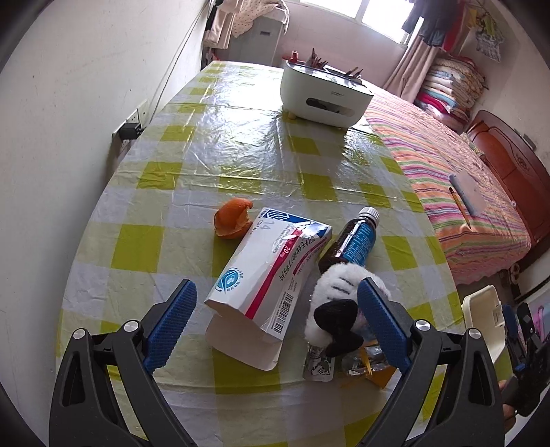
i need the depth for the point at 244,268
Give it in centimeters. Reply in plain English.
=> Measured from the camera, the point at 244,268 is 16.1 cm away.
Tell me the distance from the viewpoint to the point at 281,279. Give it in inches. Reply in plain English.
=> The camera is separated from the point at 281,279 by 6.6 in.
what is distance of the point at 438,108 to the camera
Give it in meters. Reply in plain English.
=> The point at 438,108 is at a depth of 1.678 m.
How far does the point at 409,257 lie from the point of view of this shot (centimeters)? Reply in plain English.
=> The point at 409,257 lies at roughly 27.1 cm from the camera.
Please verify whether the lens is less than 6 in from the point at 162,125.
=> no
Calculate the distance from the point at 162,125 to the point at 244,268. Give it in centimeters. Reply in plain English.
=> Taking depth into account, the point at 162,125 and the point at 244,268 are 33.2 cm apart.
